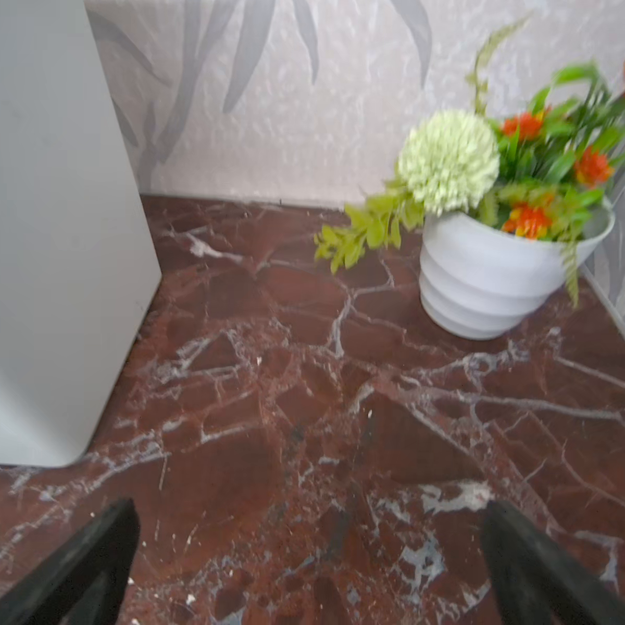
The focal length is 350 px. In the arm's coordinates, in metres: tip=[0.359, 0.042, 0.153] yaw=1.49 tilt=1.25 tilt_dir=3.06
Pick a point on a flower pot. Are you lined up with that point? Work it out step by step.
Flower pot: pixel (487, 282)
Going straight down, the gripper lands at: (296, 606)
Gap right in the image ≈ 0.143 m
Gap up in the image ≈ 0.172 m
Image right, in the arm's axes = (cos(yaw), sin(yaw)) = (cos(1.49), sin(1.49)) = (0.081, 0.997)
Image up, in the arm's axes = (-sin(yaw), cos(yaw)) = (-0.997, 0.081)
Move = gap right × image right + gap up × image up = 0.143 × (0.081, 0.997) + 0.172 × (-0.997, 0.081) = (-0.160, 0.157) m
Target = tip + move = (0.359, 0.042) + (-0.160, 0.157) = (0.199, 0.199) m
Length of the move = √((-0.160)² + 0.157²) = 0.224 m
Lined up (within 0.02 m)? 0.224 ≥ 0.02, so no
